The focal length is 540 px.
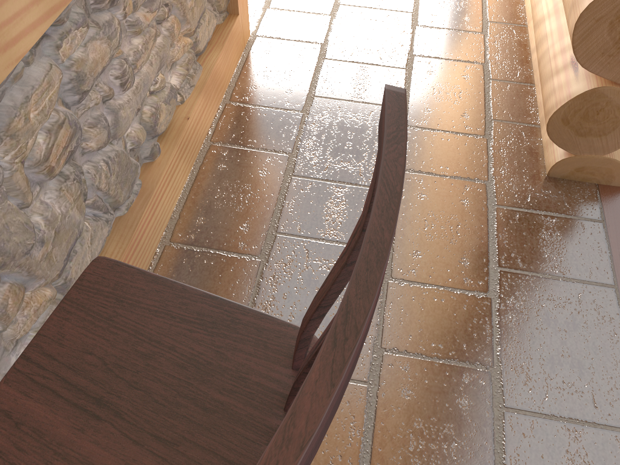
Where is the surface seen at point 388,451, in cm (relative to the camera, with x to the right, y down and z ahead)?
(23, 63, 154)

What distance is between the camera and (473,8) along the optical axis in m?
3.00

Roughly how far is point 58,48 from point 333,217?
3.64ft

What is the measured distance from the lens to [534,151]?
2.31 metres

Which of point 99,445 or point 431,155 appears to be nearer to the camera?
point 99,445

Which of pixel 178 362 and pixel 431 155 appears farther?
pixel 431 155

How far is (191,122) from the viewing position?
2.12 metres

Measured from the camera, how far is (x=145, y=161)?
1.93 meters

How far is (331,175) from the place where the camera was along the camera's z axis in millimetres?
2201

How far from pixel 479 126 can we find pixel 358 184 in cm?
67

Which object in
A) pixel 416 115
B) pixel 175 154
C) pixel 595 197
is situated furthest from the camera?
pixel 416 115

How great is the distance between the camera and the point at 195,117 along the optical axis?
2151 mm

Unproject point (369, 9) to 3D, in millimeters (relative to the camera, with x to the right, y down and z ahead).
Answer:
(326, -1230, 2968)

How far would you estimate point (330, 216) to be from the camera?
6.78 feet

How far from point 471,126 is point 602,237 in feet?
2.37

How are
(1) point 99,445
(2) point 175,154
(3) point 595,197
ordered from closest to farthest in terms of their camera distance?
(1) point 99,445, (2) point 175,154, (3) point 595,197

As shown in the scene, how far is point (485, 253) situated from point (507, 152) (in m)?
0.57

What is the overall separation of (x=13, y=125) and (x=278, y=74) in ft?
5.30

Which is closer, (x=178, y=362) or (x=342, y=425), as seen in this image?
(x=178, y=362)

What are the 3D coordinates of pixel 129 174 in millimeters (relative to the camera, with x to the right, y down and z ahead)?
(-580, -188, 1728)

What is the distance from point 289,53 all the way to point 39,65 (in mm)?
1629

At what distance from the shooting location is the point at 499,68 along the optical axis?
267 centimetres

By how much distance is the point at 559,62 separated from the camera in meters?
2.09
